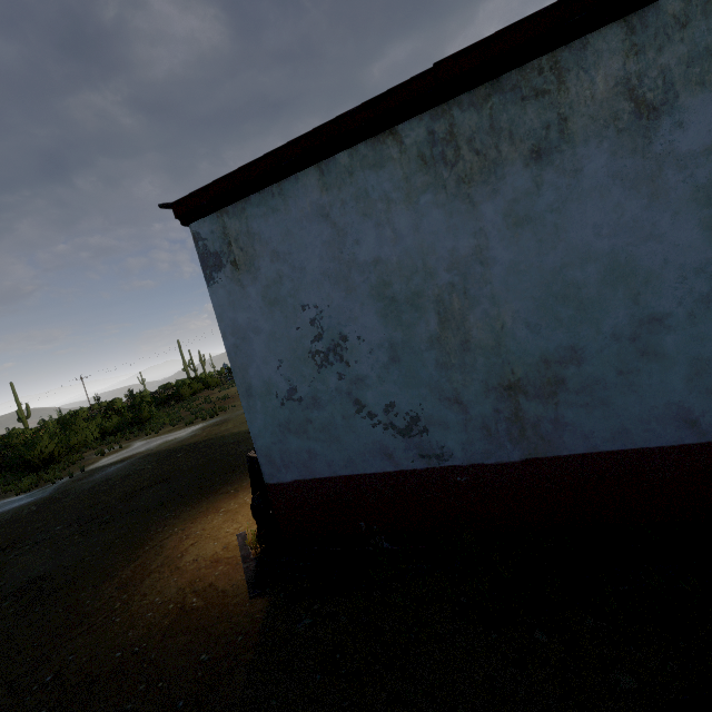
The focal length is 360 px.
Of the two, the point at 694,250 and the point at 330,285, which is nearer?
the point at 694,250

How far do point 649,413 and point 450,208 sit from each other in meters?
2.33

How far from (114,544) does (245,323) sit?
5187 millimetres

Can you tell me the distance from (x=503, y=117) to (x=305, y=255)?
2072mm

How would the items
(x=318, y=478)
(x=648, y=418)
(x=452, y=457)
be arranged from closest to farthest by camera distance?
1. (x=648, y=418)
2. (x=452, y=457)
3. (x=318, y=478)

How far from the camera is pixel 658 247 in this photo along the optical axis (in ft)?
8.70

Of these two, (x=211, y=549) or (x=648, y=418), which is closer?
(x=648, y=418)

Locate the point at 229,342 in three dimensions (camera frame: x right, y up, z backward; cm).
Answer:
(-148, 16, -416)

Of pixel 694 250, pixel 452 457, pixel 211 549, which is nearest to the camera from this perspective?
pixel 694 250

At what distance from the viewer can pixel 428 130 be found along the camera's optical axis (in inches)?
120

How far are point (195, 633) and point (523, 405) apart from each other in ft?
12.4

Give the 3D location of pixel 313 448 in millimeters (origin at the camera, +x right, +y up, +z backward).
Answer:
(-483, -1047, -4012)

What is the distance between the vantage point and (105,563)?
18.2ft

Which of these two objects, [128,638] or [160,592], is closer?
[128,638]

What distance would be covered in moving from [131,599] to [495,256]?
5.53 m

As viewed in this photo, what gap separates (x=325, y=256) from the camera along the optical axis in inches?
141

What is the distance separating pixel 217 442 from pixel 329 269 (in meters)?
11.5

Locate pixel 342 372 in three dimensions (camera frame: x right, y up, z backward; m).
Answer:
(-0.15, -0.17, -3.73)

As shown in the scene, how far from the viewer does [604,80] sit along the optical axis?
260 cm

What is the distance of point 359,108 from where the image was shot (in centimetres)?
314

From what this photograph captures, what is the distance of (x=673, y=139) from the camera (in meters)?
2.52

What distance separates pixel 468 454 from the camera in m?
3.41

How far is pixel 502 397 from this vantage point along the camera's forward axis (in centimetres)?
322
